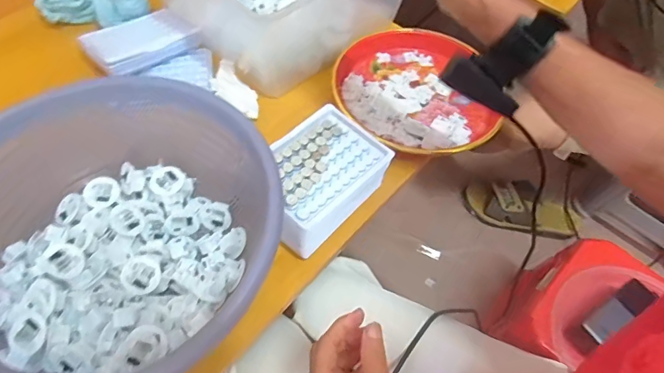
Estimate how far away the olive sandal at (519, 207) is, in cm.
106.4
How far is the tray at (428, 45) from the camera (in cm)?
59.6
